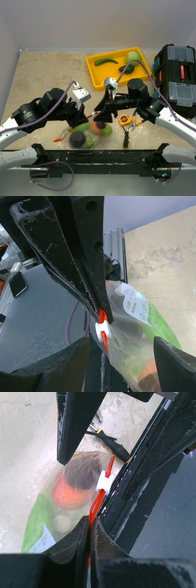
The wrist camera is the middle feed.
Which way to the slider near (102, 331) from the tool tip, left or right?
Left.
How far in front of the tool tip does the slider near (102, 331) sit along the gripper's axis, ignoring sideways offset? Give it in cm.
Roughly 0.9 centimetres.
